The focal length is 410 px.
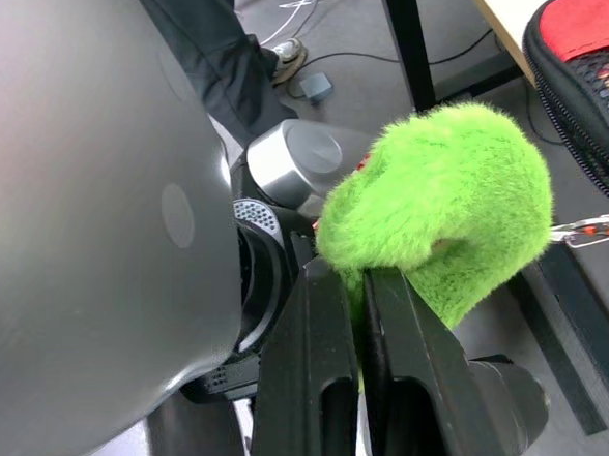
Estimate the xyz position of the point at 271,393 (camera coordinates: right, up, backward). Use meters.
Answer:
(-0.005, -0.025, -0.061)

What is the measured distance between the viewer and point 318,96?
1163 mm

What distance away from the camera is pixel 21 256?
0.223 feet

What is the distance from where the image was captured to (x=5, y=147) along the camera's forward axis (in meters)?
0.069

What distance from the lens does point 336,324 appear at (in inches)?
2.70

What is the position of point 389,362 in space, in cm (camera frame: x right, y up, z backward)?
(1.3, -2.1, -6.2)

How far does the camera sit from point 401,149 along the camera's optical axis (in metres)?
0.079

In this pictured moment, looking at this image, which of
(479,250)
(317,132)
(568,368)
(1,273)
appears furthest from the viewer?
(568,368)

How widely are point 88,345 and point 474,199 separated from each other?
0.266 feet

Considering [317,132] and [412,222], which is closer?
[412,222]

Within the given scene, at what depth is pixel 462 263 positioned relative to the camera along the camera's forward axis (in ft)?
0.308

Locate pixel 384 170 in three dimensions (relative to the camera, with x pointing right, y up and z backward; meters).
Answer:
(0.016, 0.011, -0.078)

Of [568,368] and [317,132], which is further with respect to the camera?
[568,368]

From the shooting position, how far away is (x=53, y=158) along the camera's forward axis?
0.249ft

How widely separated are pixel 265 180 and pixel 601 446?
2.388 ft

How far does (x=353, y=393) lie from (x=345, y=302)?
0.016 m

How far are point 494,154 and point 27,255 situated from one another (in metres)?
0.088

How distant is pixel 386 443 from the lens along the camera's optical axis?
64mm

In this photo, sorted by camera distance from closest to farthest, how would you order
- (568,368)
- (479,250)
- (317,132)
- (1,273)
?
(1,273) < (479,250) < (317,132) < (568,368)

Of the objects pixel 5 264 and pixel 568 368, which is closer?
pixel 5 264

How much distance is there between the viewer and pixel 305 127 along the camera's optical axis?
362 mm

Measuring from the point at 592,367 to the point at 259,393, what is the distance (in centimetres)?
83.9

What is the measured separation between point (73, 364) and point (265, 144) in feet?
0.914
